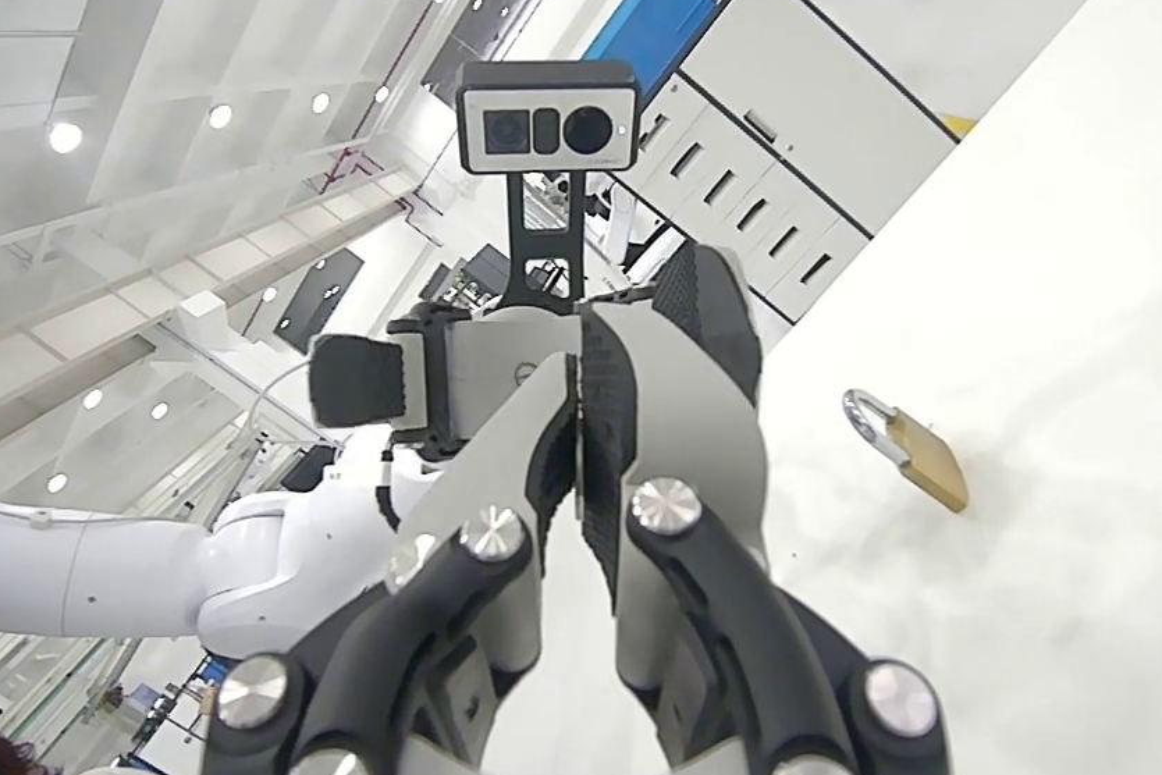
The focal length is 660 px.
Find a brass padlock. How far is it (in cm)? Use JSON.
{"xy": [910, 454], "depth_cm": 28.8}
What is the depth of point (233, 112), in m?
4.87
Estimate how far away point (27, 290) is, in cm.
418.3
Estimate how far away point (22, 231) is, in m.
3.84
